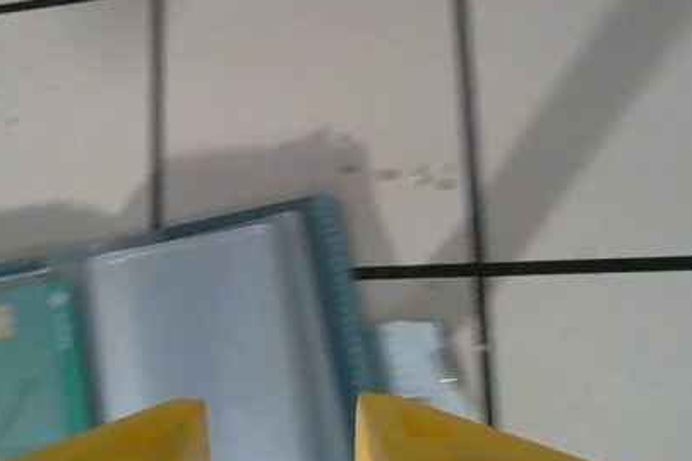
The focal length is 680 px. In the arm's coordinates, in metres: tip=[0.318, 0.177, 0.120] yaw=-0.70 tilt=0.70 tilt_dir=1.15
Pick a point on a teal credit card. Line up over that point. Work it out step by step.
Teal credit card: at (0, 372)
Going straight down, the gripper lands at: (363, 376)
Error right in the image ≈ -0.116 m
Error up in the image ≈ 0.002 m
Image right, in the arm's axes = (cos(yaw), sin(yaw)) = (cos(-0.70), sin(-0.70)) = (0.765, -0.644)
Image up, in the arm's axes = (-sin(yaw), cos(yaw)) = (0.644, 0.765)
Move = error right × image right + error up × image up = -0.116 × (0.765, -0.644) + 0.002 × (0.644, 0.765) = (-0.087, 0.076) m
Goal = tip + move = (0.318, 0.177) + (-0.087, 0.076) = (0.231, 0.253) m
Length of the move = √((-0.087)² + 0.076²) = 0.116 m
Lined up before the move (within 0.02 m)? 0.116 ≥ 0.02, so no
